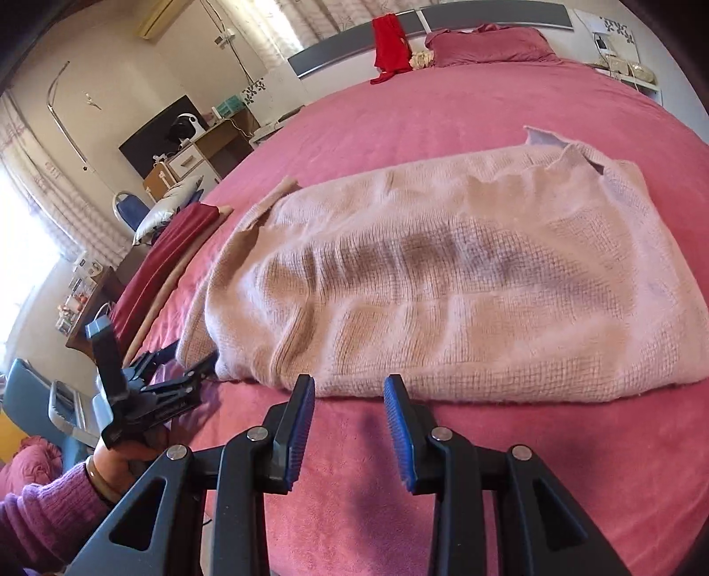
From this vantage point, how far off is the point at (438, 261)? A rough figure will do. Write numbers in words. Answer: fifteen centimetres
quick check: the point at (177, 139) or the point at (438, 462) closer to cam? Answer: the point at (438, 462)
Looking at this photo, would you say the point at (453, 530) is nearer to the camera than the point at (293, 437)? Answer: yes
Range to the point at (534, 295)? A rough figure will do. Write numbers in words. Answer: twelve centimetres
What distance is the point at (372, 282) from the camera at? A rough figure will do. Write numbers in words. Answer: seventeen centimetres
